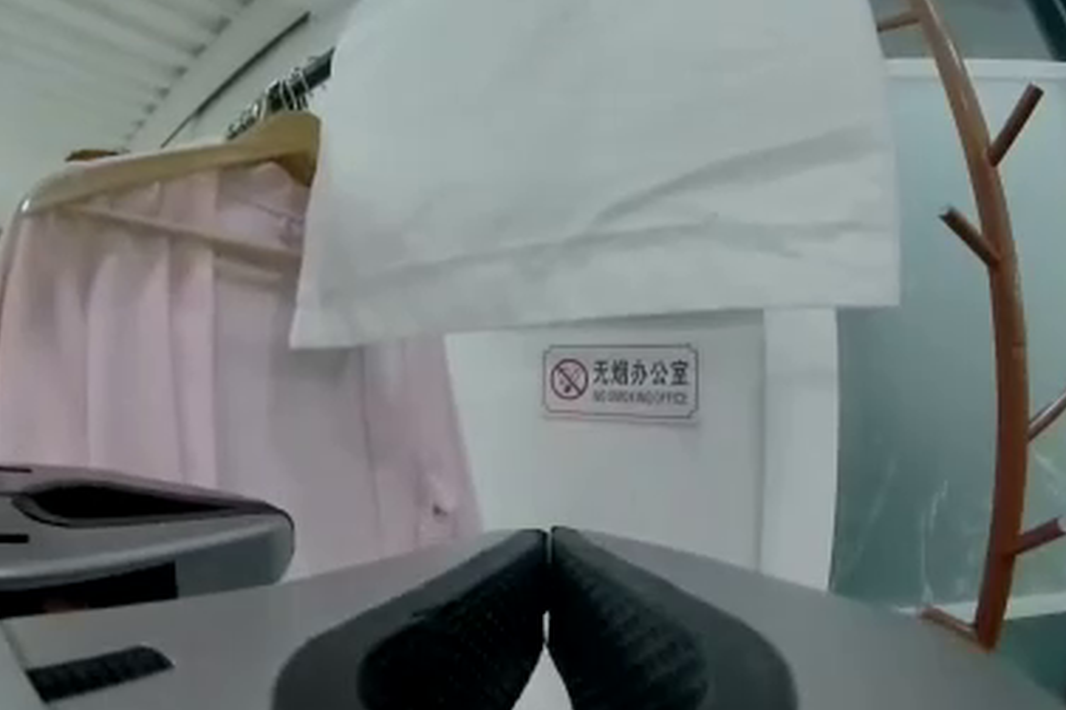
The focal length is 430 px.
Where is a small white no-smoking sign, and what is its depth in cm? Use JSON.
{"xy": [589, 383], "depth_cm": 66.2}
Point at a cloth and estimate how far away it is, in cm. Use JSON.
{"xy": [188, 321], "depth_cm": 28.8}
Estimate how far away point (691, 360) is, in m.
0.594
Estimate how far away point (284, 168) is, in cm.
37.7
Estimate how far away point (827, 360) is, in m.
0.504
